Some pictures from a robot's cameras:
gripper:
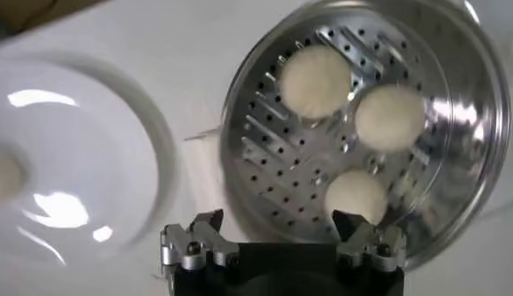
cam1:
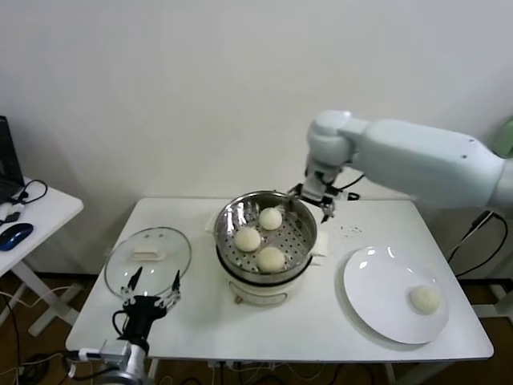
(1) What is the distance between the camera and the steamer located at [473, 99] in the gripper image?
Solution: Close to 311 mm.
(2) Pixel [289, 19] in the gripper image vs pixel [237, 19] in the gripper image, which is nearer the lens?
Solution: Pixel [289, 19] in the gripper image is closer.
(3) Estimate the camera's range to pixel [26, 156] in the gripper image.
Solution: The depth is 457 mm.
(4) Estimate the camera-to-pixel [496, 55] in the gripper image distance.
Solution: Maybe 269 mm.
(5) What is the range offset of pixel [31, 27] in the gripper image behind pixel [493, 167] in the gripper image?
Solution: Around 790 mm deeper.
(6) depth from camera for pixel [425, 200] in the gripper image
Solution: Somewhere near 360 mm.
